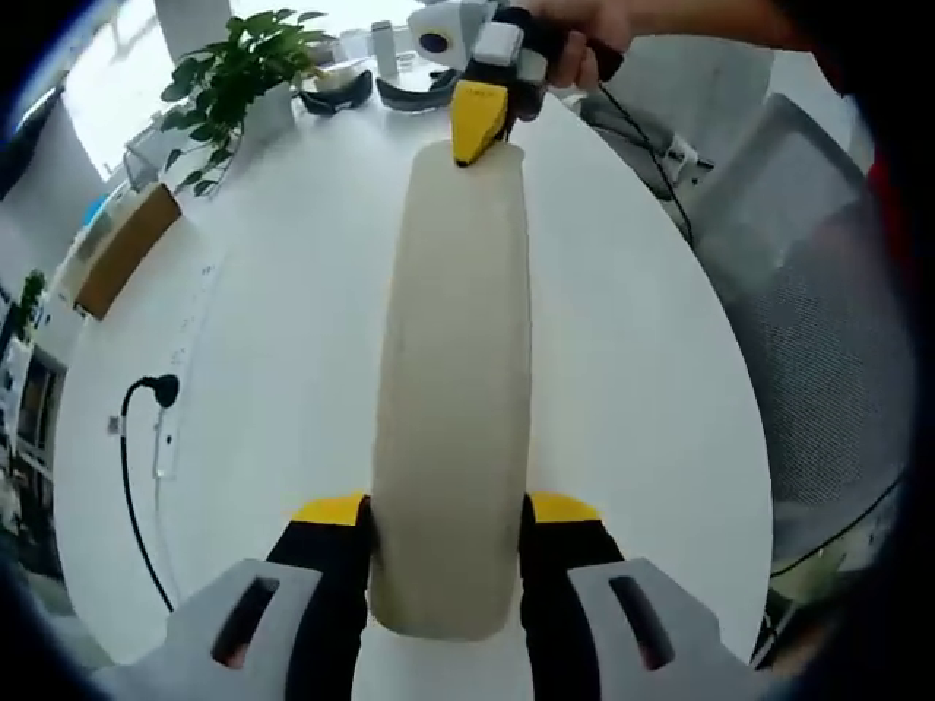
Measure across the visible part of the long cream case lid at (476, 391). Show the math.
Physical size ≈ 5.5 cm
Edges: (379, 383), (531, 396)
Size in the image = √((531 - 379)² + (396 - 383)²) = 153 px
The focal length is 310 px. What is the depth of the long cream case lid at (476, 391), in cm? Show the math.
Distance = focal length × physical size / size in the image = 310 × 5.5 / 153 = 11.1 cm
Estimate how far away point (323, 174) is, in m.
0.36
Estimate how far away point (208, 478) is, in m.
0.18
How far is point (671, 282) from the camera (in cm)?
25.5
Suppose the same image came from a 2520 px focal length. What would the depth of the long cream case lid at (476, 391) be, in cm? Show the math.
Distance = focal length × physical size / size in the image = 2520 × 5.5 / 153 = 90.6 cm
